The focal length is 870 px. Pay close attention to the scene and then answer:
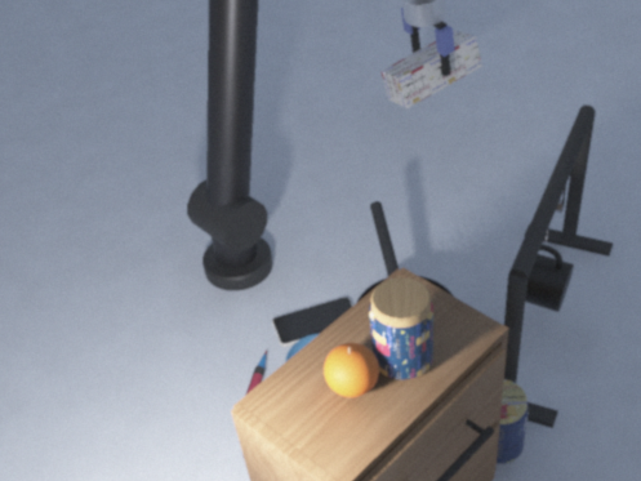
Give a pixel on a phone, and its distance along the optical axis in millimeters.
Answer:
[308, 320], 1526 millimeters

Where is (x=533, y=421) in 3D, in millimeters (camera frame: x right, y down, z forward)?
(330, 280, 1328)

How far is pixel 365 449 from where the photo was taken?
0.953 metres

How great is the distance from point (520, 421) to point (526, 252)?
245mm

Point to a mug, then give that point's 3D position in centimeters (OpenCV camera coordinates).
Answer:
(548, 280), at (35.9, 6.3, 135.6)

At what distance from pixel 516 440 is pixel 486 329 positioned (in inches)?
10.55

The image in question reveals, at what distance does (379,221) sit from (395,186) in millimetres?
269

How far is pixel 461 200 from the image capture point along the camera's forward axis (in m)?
1.740

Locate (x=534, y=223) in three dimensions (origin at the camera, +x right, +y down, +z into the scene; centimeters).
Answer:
(30.2, -2.4, 122.2)

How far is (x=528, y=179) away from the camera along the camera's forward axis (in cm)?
176.9

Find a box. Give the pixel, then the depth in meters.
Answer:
(427, 70), 1.751 meters

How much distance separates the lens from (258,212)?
5.045 feet

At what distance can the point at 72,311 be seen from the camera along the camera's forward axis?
160.9cm

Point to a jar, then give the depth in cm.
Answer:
[401,328], 95.8 cm

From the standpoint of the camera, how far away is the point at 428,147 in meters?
1.878

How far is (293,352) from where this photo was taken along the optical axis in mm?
1459

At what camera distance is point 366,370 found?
97.4 cm
